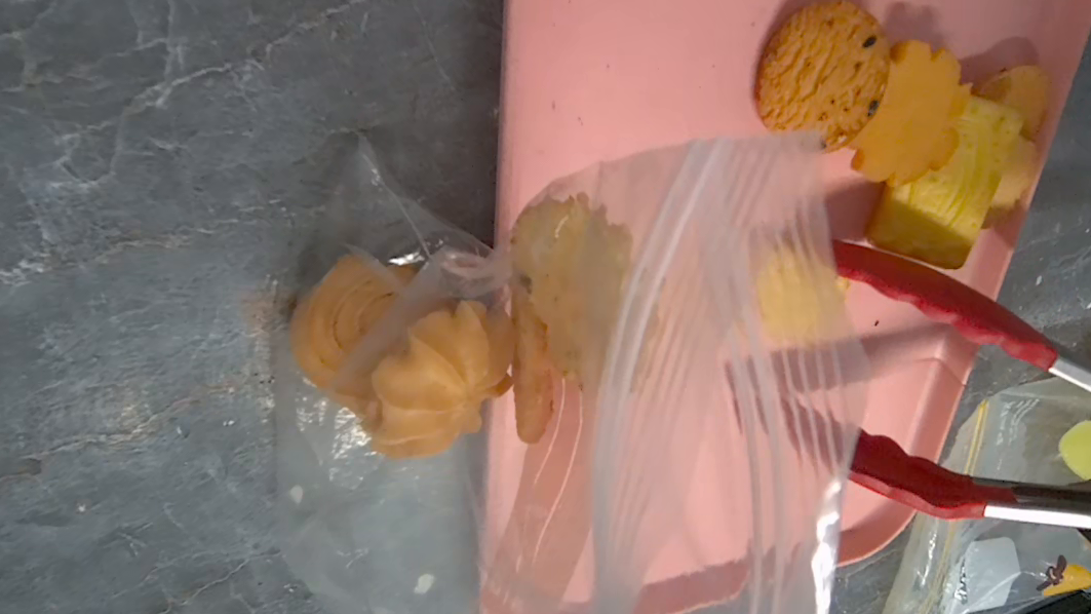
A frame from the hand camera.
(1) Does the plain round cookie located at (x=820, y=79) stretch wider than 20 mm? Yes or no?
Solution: yes
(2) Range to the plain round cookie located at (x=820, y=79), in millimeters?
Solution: 209 mm
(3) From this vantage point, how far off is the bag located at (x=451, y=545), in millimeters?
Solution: 243 mm
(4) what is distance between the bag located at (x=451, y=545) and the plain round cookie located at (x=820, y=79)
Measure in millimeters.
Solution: 189 mm
